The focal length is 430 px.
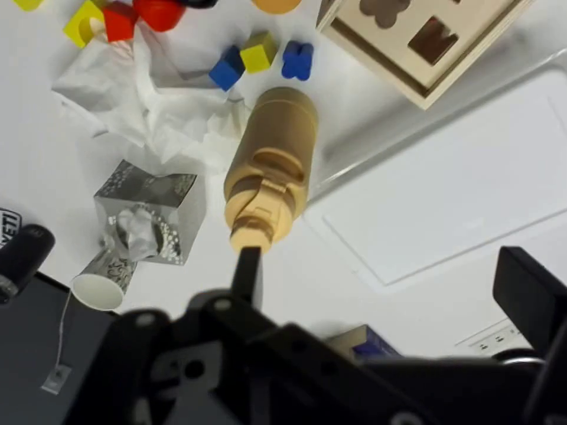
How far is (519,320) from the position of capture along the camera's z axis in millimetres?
140

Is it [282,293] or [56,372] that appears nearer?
[282,293]

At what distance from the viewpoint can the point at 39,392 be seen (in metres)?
1.641

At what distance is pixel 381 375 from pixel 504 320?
0.833 metres

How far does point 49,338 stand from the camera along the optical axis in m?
1.764

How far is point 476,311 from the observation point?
2.621 feet

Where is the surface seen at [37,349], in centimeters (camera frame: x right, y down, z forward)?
(-95.3, 53.3, 171.0)

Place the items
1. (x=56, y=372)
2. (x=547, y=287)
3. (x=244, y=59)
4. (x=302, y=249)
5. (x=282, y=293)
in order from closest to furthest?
(x=547, y=287) → (x=244, y=59) → (x=302, y=249) → (x=282, y=293) → (x=56, y=372)

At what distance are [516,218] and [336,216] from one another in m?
0.225

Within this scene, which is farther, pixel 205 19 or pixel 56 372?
pixel 56 372

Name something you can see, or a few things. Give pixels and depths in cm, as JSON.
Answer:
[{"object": "broader lid", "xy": [282, 215], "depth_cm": 42.7}, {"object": "bottle", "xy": [276, 141], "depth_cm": 46.3}]

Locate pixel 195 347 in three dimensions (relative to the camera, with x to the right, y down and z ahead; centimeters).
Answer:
(-2.3, 3.5, 11.3)

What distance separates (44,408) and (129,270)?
4.062ft

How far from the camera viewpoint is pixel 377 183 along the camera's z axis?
53.9 cm

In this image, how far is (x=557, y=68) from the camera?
0.422 metres

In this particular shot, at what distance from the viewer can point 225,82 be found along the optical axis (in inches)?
21.21

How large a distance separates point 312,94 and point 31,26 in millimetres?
371

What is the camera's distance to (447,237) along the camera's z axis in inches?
22.59
